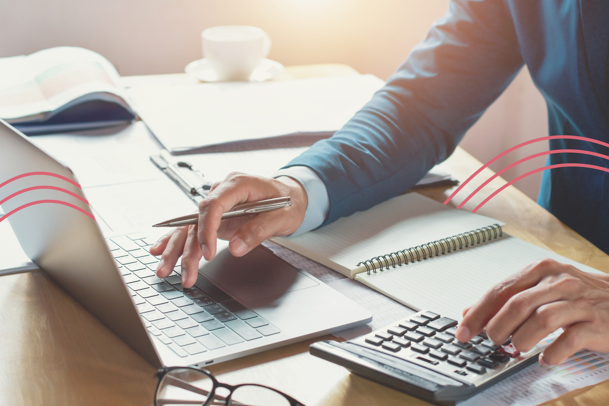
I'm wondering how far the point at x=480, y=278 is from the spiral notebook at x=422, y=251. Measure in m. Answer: 0.066
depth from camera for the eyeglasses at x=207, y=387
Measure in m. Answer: 0.638
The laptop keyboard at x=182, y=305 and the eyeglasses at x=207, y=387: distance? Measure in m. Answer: 0.119
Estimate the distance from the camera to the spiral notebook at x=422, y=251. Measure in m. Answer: 0.853
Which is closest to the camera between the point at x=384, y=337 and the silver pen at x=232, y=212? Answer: point at x=384, y=337
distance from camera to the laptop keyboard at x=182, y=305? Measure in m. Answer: 0.740
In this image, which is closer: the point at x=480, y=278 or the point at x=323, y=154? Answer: point at x=480, y=278
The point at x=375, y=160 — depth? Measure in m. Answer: 1.000
